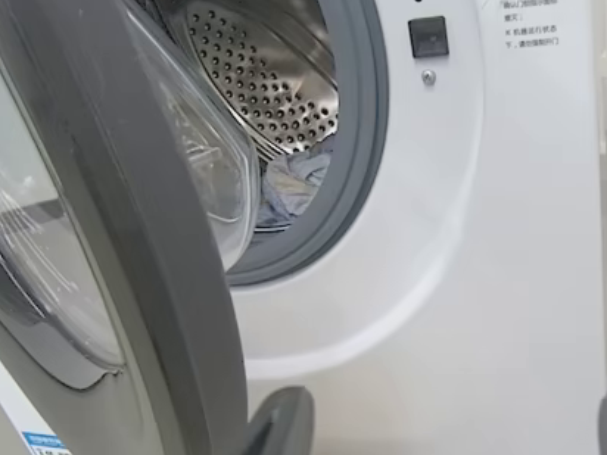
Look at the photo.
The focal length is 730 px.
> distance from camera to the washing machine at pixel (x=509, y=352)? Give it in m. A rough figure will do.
0.46 metres
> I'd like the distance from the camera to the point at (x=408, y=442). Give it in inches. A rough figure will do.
21 inches
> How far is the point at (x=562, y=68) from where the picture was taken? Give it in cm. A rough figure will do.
38 centimetres
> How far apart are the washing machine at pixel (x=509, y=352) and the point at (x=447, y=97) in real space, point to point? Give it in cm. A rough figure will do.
17 centimetres
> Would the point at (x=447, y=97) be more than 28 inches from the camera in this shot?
no
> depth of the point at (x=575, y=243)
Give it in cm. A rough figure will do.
41 centimetres
